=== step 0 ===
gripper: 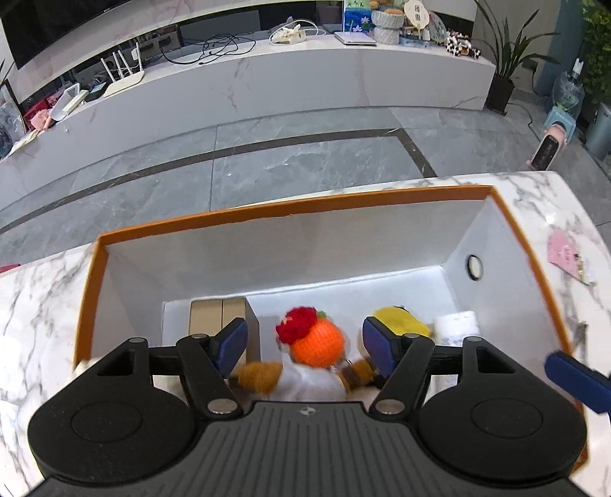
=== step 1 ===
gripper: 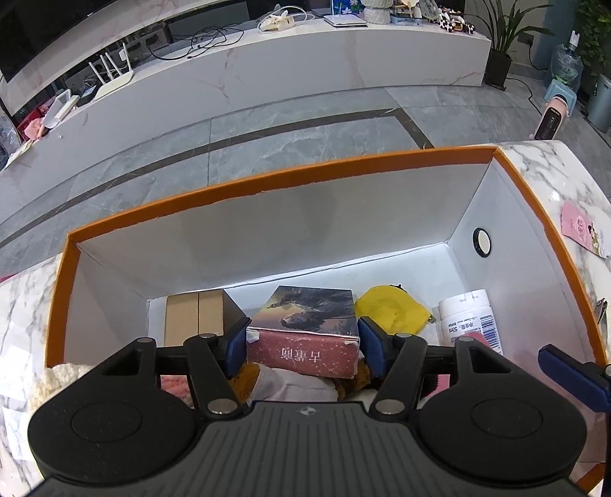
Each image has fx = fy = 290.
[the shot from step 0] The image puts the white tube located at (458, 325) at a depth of 20.8 cm.
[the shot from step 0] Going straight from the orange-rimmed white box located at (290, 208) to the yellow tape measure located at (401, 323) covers 13.0 cm.
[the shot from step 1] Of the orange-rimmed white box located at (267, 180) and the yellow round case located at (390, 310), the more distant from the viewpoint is the yellow round case.
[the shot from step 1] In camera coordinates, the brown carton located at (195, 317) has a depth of 16.6 cm.
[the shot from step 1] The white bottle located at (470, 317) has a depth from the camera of 17.9 cm.
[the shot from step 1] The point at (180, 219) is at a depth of 15.5 cm.
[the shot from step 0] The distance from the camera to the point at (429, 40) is 97.7 cm.
